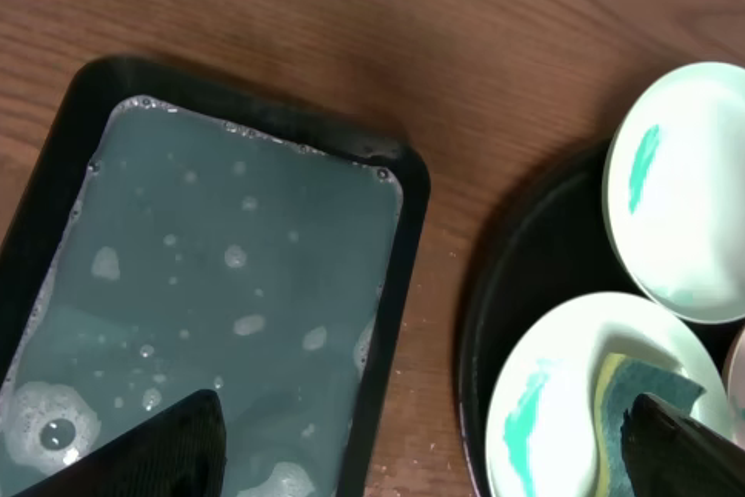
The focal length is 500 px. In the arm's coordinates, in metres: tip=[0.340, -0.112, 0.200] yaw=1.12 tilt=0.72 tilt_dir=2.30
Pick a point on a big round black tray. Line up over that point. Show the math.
Big round black tray: pixel (528, 273)
Where the gripper would land: (309, 367)
Offset right in the picture ~ 0.139 m
Offset up in the picture ~ 0.060 m
Picture right, in the arm's axes = (cos(yaw), sin(yaw)) = (cos(1.12), sin(1.12)) = (0.436, 0.900)
Picture up, in the arm's axes = (-sin(yaw), cos(yaw)) = (-0.900, 0.436)
Move = offset right * picture right + offset up * picture up = 0.139 * (0.436, 0.900) + 0.060 * (-0.900, 0.436) = (0.007, 0.151) m
Target = tip + move = (0.340, -0.112) + (0.007, 0.151) = (0.347, 0.039) m
Length of the move = sqrt(0.007**2 + 0.151**2) = 0.151 m
Already lined up (within 0.02 m)? 0.151 >= 0.02, so no
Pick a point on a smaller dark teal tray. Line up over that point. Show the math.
Smaller dark teal tray: pixel (402, 273)
Where the gripper would land: (309, 367)
Offset right in the picture ~ 0.050 m
Offset up in the picture ~ 0.055 m
Picture right, in the arm's axes = (cos(yaw), sin(yaw)) = (cos(1.12), sin(1.12)) = (0.436, 0.900)
Picture up, in the arm's axes = (-sin(yaw), cos(yaw)) = (-0.900, 0.436)
Move = offset right * picture right + offset up * picture up = 0.050 * (0.436, 0.900) + 0.055 * (-0.900, 0.436) = (-0.028, 0.069) m
Target = tip + move = (0.340, -0.112) + (-0.028, 0.069) = (0.312, -0.043) m
Length of the move = sqrt((-0.028)**2 + 0.069**2) = 0.074 m
Already lined up (within 0.02 m)? 0.074 >= 0.02, so no
